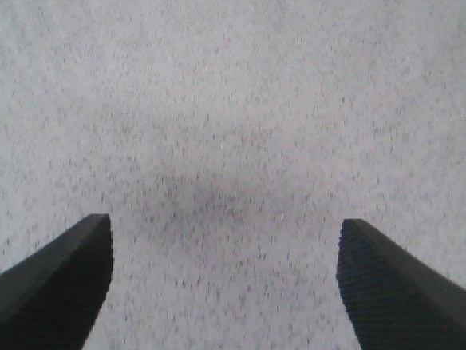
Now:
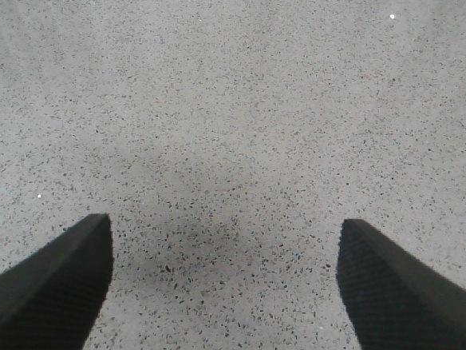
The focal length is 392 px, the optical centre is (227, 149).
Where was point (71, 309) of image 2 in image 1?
on the gripper
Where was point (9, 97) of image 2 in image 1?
[13, 162]
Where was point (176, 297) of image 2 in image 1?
out of view
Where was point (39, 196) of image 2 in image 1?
hidden
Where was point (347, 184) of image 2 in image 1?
hidden
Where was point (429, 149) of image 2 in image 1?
[444, 216]
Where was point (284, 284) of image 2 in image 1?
out of view
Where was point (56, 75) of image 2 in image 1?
[60, 136]
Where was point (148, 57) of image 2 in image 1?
[153, 113]
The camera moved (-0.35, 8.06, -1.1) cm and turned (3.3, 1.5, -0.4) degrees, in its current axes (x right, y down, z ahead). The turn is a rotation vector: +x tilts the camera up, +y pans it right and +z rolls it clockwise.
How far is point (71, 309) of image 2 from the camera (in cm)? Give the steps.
Same point in image 1: it moves with the camera, so can't triangulate
Estimated depth ≈ 9.0 cm
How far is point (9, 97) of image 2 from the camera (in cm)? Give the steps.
Same point in image 1: (13, 162)
Lens distortion: small
Without the rotation = (13, 162) rotated by (-3.3, -1.5, 0.4) degrees = (-1, 183)
Shift in y = 183 - 97 = 86 px
Pixels from centre = 183 - 149 = 34 px
Depth = (focal length × move down - pixels from centre × move ahead) / shift = (392 × 8.06 - 34 × (-1.1)) / 86 = (3159.52 - (-37.4)) / 86 = 3196.92 / 86 = 37.2 cm
